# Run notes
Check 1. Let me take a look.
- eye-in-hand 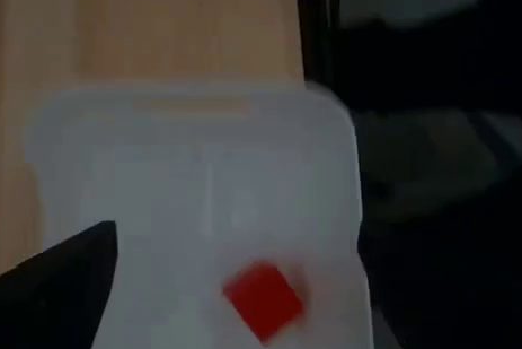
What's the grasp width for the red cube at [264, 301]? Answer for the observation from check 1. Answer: around 3.5 cm
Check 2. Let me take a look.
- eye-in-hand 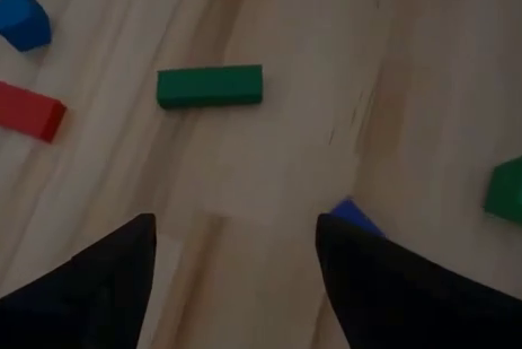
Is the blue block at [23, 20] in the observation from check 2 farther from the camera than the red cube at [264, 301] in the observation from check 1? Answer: yes
